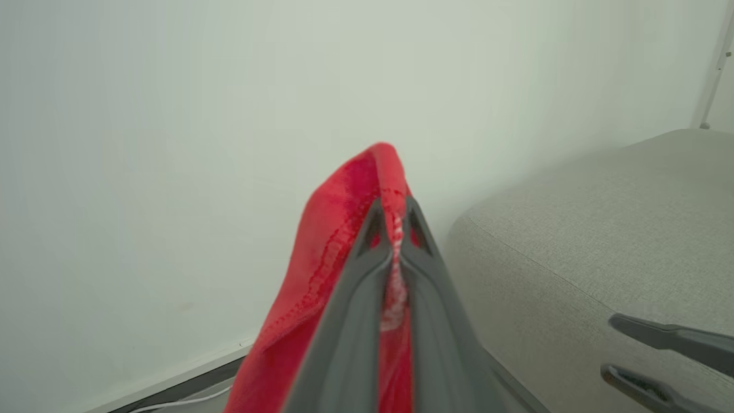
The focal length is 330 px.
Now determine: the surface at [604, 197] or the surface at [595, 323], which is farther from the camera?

the surface at [604, 197]

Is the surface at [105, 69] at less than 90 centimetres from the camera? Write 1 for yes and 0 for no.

1

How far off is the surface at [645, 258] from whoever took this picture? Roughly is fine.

41 centimetres

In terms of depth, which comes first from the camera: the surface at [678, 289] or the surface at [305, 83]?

the surface at [678, 289]

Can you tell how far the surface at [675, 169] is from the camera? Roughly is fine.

60 centimetres

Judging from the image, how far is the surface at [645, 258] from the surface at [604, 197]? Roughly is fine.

16 centimetres

